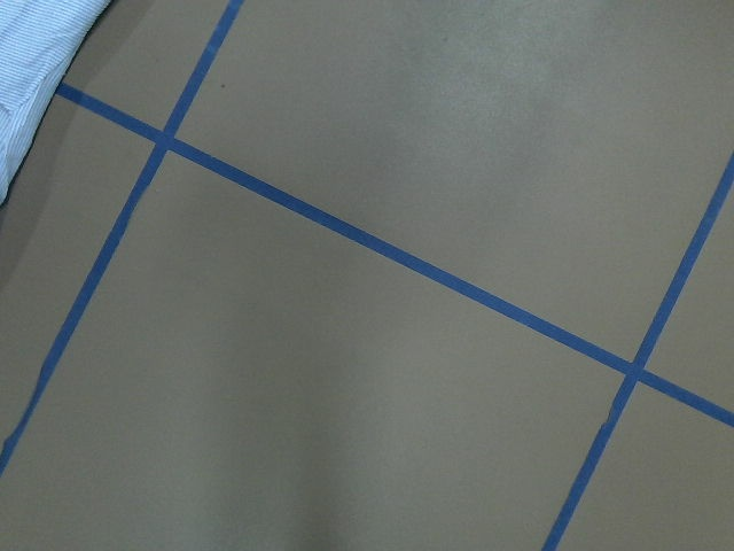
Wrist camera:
The distance between the lens and the spot at x=233, y=38 is 40.4 cm.
Relative to the camera, the spot at x=192, y=521 sits at a depth of 40.0 cm.
The spot at x=660, y=447 lies at roughly 40.8 cm from the camera.
From where the picture was taken, the spot at x=330, y=292 is about 40.4 cm away.
